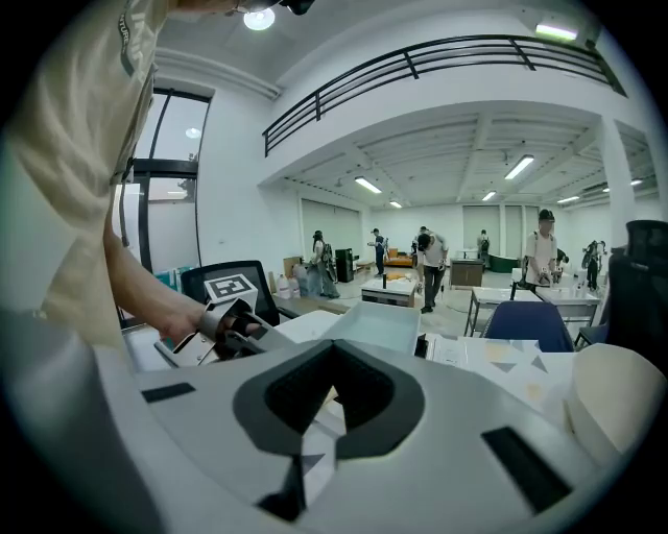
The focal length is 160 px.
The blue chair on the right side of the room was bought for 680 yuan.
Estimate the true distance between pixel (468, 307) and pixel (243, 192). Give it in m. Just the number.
4.76

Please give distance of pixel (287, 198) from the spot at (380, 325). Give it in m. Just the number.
3.76

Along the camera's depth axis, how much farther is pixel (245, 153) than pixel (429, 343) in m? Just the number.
2.29

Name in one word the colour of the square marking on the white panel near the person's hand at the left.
Black

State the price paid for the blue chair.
680 yuan

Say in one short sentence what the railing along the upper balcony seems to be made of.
The railing seems to be made of dark painted metal.

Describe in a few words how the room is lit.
Brightly, by ceiling lights

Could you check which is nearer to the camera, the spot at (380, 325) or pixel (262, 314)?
spot at (380, 325)

